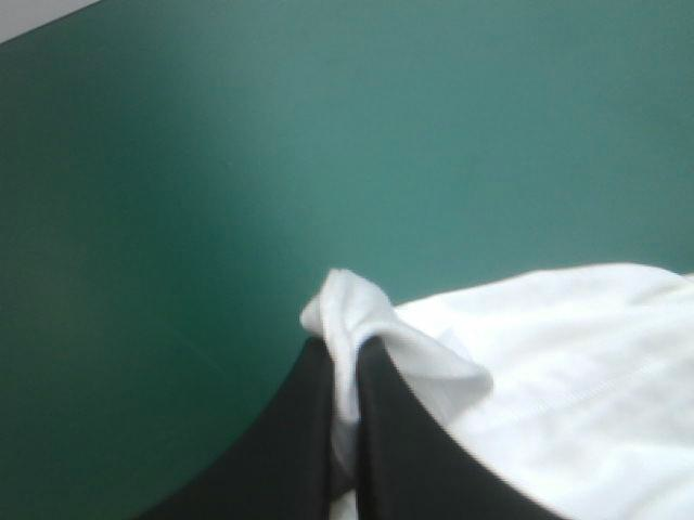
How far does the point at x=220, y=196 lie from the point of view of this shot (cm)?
About 35.1 cm
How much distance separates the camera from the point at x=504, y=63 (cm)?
About 35.5 cm
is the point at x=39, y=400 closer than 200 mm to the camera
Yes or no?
No
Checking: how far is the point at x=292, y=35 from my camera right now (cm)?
About 37.7 cm
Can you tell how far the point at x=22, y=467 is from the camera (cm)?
About 30.3 cm
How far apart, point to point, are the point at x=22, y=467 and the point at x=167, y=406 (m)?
About 0.086 m
